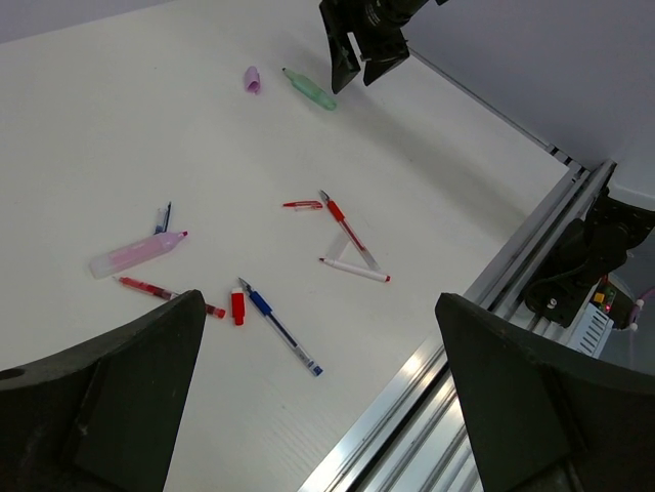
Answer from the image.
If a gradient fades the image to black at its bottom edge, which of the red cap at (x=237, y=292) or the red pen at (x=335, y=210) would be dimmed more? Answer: the red cap
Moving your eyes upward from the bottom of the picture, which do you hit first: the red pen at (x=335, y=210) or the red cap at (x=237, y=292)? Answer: the red cap
